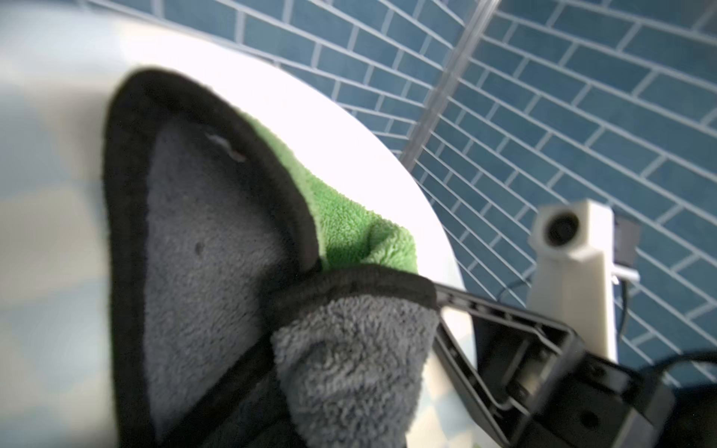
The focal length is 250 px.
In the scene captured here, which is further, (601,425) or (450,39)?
(450,39)

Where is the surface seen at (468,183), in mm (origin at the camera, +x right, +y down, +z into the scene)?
(295, -129, 626)

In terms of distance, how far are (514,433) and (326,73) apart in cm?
50.2

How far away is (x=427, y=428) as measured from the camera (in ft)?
0.311

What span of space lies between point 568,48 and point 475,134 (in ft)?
0.646

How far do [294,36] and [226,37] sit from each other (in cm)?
9.7

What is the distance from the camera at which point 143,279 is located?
6.0 cm

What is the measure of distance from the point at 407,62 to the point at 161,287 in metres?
0.611

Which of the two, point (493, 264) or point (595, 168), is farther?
point (493, 264)

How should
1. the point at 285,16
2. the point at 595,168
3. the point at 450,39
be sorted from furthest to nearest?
1. the point at 450,39
2. the point at 595,168
3. the point at 285,16

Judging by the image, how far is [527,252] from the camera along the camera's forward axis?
1.814 ft

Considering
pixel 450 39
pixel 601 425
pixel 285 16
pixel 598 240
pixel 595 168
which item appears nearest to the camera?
pixel 601 425

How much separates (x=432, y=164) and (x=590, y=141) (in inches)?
12.47

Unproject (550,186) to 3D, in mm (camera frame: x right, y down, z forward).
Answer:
(405, -98, 507)

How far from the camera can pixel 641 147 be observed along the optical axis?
409mm

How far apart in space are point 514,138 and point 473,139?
87mm

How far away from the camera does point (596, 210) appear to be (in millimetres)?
132

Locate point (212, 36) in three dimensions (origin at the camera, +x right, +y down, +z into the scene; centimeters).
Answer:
(-18.0, -24.7, 32.6)

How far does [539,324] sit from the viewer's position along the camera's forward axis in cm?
11.8

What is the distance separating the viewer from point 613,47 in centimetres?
42.2

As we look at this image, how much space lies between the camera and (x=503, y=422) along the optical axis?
0.110 metres

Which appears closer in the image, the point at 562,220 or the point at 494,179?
the point at 562,220

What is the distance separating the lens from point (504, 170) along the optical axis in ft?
1.850
